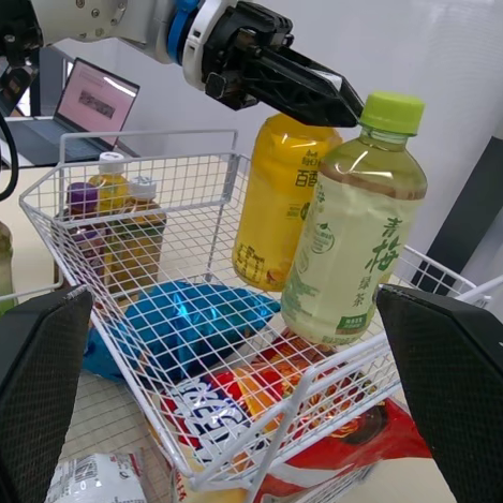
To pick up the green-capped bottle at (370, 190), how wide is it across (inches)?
The green-capped bottle at (370, 190): about 2.3in.
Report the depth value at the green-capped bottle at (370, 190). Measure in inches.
Close to 8.8in.
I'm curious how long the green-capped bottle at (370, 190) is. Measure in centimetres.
Looks like 16.1cm.
